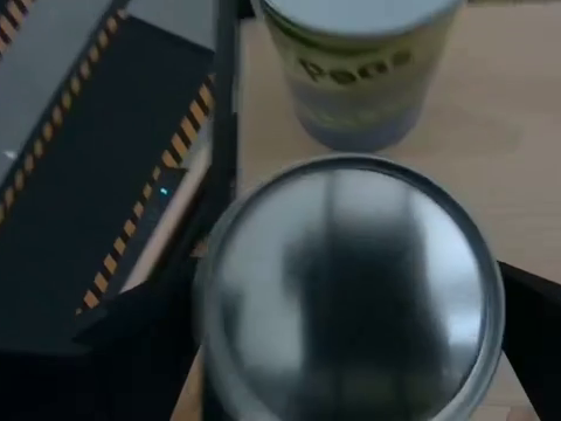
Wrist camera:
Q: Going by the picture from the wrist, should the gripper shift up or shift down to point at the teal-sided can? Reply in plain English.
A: Go up to aim at the teal-sided can.
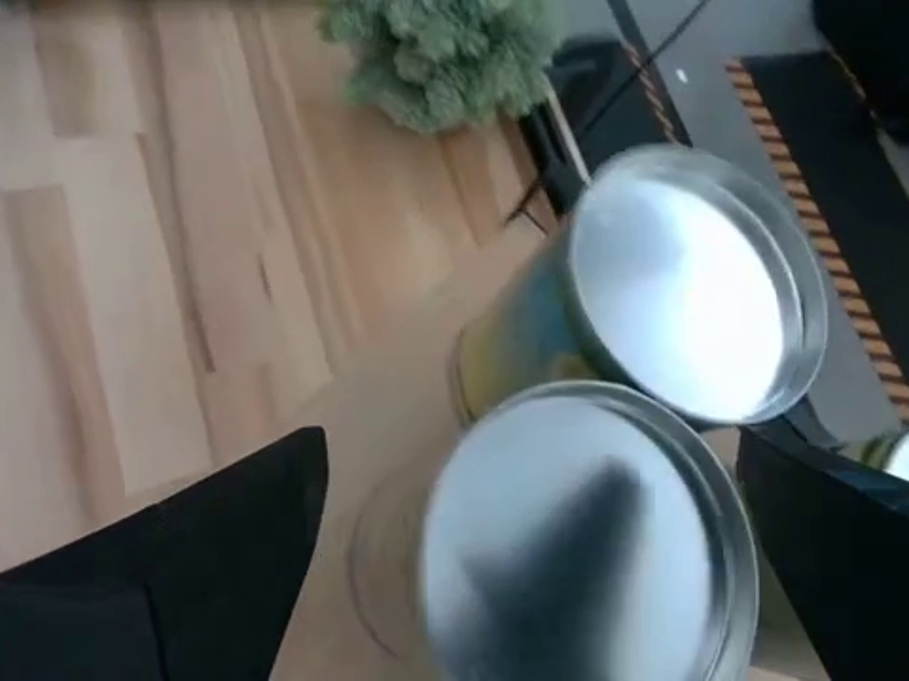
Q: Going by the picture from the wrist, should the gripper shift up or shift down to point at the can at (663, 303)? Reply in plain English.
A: Go up to aim at the can at (663, 303).
